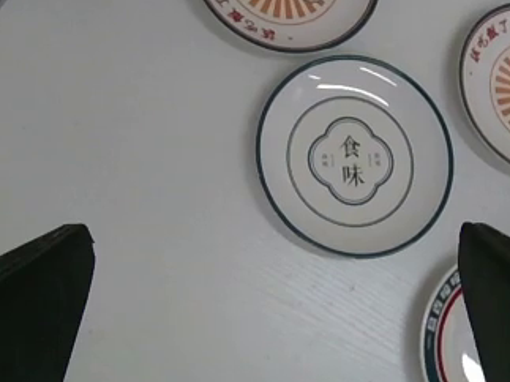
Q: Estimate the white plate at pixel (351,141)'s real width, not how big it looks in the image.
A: 18 cm
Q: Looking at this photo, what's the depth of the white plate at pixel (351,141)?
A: 55 cm
